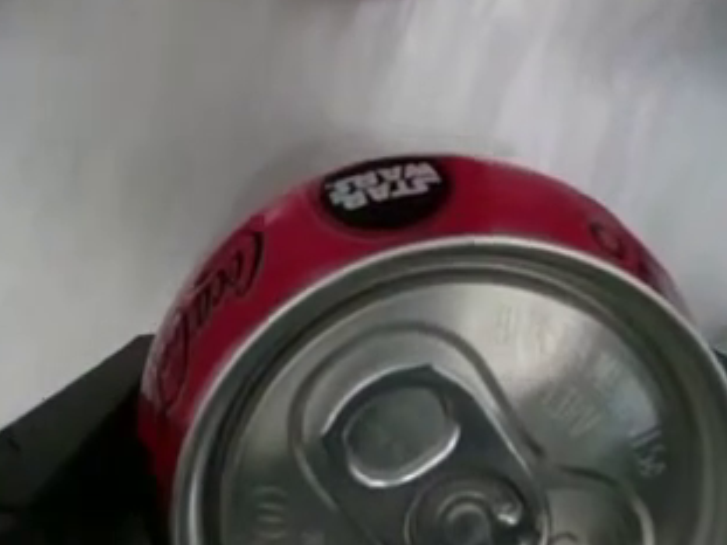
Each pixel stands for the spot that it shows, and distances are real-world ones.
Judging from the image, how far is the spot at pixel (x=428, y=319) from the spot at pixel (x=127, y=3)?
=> Approximately 144 millimeters
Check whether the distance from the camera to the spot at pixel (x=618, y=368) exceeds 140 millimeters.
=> No
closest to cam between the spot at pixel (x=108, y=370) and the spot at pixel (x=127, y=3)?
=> The spot at pixel (x=108, y=370)
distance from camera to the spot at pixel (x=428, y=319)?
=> Approximately 72 millimeters
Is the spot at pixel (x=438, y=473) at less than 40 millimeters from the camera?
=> No
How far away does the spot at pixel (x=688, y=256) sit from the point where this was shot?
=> Approximately 203 millimeters
